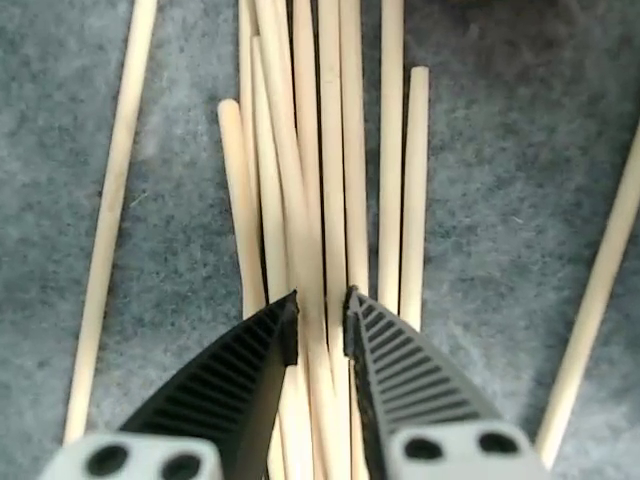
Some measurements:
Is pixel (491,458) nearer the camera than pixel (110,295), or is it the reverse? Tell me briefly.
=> It looks like pixel (491,458) is nearer.
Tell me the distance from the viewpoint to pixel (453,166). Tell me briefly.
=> 0.123 m.
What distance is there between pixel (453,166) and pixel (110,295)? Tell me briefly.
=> ~0.108 m
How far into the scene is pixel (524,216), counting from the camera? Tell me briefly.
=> That's 0.122 m.
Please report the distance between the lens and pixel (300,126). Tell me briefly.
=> The camera is 0.123 m from pixel (300,126).
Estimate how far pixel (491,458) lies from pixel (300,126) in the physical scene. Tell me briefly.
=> approx 0.089 m
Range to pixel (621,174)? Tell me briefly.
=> About 0.119 m.
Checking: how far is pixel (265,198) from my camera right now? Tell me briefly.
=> Depth: 0.126 m.
